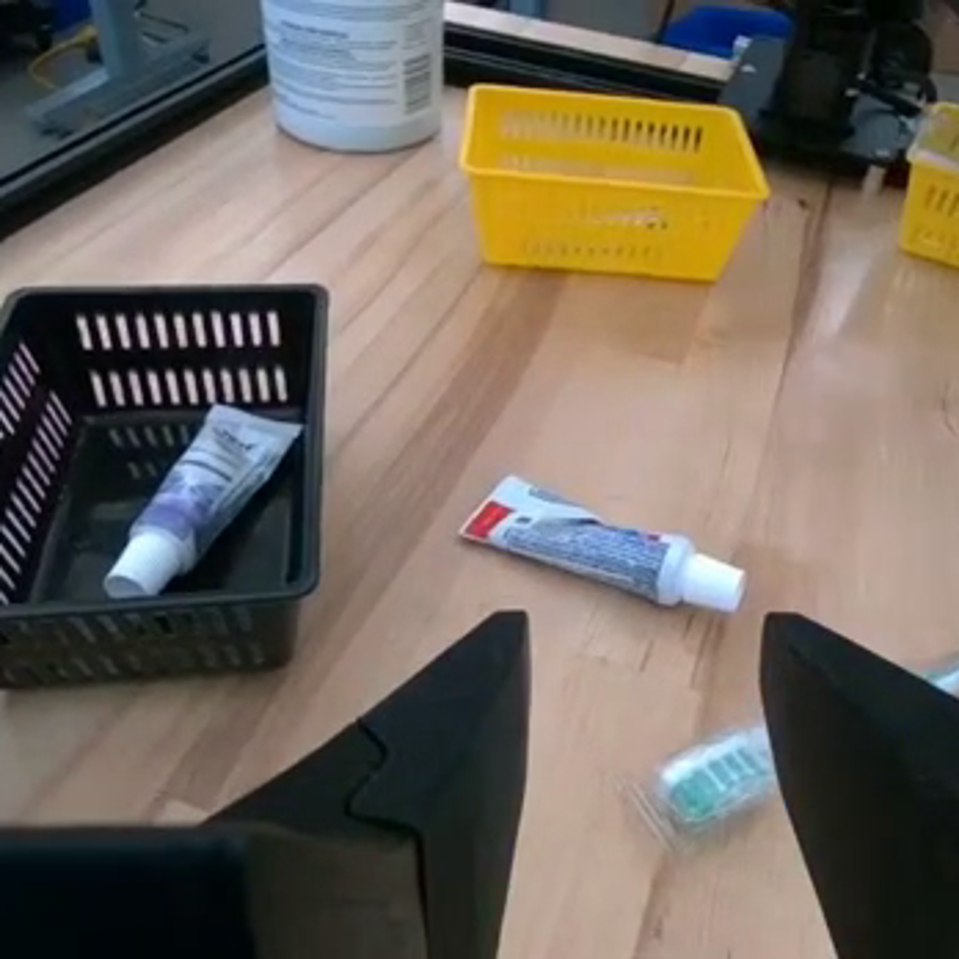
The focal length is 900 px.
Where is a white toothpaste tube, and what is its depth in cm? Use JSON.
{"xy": [527, 522], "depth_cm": 32.9}
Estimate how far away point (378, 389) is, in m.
0.387
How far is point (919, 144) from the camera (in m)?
0.559
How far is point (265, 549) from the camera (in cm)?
31.3
